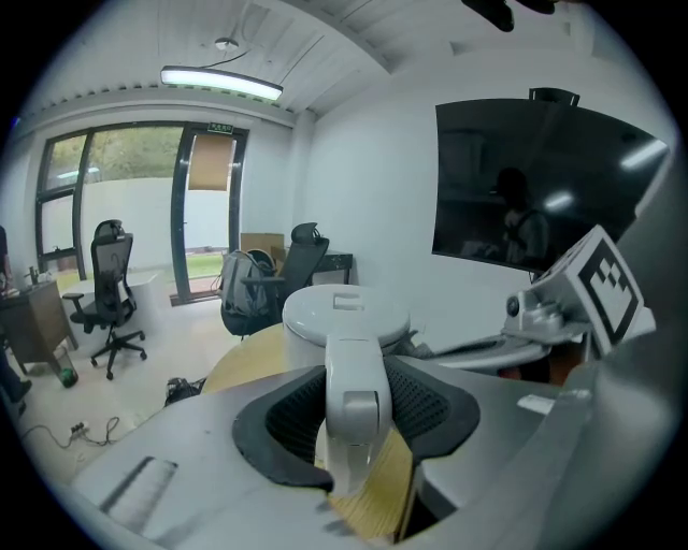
Input: how much farther is the spot at <364, 212> compared to the spot at <368, 414>
Answer in cm. Roughly is fine.
Output: 130cm, approximately.
Input: how far away is the spot at <258, 358> from the camera in this shot
Answer in cm. Roughly is fine.
Output: Depth: 36cm.
Input: Is the spot at <403, 280> more remote from the camera than the spot at <275, 326>? Answer yes or no.
Output: Yes
Input: Tell me the distance from the viewpoint to the spot at <378, 150>. Answer in cm. Roughly is fine.
Output: I'd estimate 118cm.
